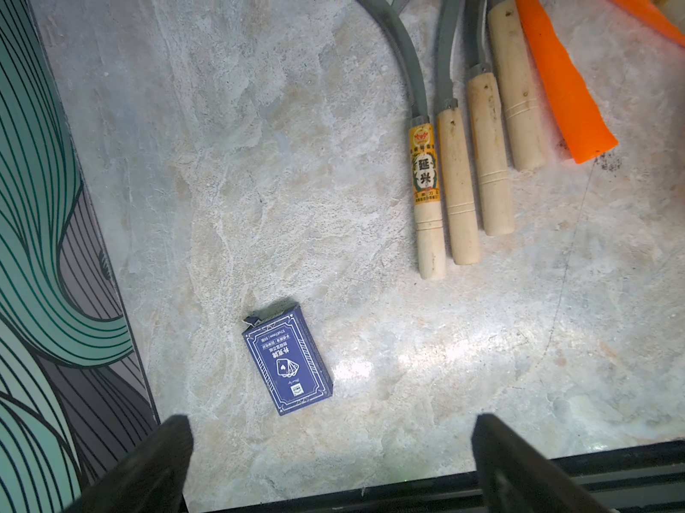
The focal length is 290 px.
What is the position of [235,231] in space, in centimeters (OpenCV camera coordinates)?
(-11.1, -2.4, 29.3)

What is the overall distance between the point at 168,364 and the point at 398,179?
1.016 feet

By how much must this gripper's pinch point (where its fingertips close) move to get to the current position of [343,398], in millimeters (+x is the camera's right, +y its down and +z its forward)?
(4, 90, 212)

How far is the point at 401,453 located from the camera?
31.0 cm

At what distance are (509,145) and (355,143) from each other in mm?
139

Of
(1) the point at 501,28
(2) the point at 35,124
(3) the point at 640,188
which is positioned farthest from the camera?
(2) the point at 35,124

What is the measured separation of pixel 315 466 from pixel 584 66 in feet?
1.466

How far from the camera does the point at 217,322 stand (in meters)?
0.305

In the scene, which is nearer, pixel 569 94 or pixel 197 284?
pixel 569 94

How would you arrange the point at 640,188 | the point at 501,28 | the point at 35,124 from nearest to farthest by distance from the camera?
the point at 501,28 → the point at 640,188 → the point at 35,124

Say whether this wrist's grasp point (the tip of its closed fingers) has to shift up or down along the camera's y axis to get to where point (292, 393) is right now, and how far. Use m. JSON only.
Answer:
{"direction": "down", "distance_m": 0.078}

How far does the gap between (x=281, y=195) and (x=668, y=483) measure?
46.7 centimetres

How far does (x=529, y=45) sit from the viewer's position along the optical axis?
0.850ft

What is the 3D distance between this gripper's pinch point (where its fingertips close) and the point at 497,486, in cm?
5.0

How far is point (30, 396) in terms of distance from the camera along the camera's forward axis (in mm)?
249

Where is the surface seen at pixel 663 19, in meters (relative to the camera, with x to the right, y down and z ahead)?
(0.254, -0.176, 0.244)

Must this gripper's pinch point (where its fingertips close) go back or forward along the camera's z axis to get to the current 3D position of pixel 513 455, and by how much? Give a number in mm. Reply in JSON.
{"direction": "back", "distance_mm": 18}

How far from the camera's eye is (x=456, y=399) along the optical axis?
0.300 metres

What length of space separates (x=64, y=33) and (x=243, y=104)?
0.644ft

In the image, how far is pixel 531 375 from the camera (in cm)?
29.3

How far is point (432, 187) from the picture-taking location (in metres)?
0.256

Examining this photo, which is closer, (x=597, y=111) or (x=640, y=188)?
(x=597, y=111)

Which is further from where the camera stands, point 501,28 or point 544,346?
point 544,346

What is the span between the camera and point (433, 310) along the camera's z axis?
291 mm

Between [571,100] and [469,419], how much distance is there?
0.289 m

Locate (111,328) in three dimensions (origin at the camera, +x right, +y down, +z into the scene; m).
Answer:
(-0.285, 0.084, 0.341)

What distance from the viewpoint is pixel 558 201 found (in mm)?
274
